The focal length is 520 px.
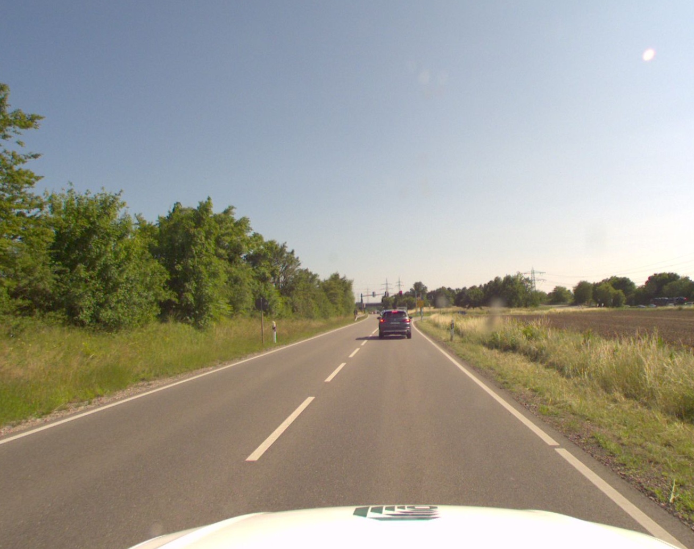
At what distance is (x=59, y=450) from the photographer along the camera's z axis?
5956mm

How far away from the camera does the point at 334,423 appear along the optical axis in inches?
273

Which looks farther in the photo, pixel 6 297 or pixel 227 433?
pixel 6 297

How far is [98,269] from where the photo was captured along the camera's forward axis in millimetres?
18550

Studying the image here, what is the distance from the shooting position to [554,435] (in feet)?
19.4

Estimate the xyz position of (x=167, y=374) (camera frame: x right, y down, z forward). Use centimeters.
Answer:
(-462, 260, 1381)

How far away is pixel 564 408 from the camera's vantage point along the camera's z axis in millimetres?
7533

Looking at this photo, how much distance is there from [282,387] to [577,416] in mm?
5803

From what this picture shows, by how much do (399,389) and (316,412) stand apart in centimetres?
247

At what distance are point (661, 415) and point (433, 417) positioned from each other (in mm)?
3174

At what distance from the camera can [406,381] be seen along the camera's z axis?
1089 cm

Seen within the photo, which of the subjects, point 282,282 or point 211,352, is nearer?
point 211,352

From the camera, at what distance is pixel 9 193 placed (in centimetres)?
1330

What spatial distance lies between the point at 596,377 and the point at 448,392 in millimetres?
3640

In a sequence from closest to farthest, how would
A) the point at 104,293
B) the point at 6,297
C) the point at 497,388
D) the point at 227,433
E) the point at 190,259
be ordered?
the point at 227,433
the point at 497,388
the point at 6,297
the point at 104,293
the point at 190,259

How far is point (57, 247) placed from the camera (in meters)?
17.7

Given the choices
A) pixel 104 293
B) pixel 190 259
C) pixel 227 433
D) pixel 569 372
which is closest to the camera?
pixel 227 433

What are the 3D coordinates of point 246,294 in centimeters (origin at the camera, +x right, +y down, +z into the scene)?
(-602, 128, 3228)

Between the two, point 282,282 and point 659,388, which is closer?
point 659,388

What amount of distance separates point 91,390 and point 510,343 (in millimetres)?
13993

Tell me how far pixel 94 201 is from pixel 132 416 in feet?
44.5

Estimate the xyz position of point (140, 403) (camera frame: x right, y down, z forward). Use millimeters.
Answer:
(-3509, 2219, 9107)

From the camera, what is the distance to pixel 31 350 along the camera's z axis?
1352cm
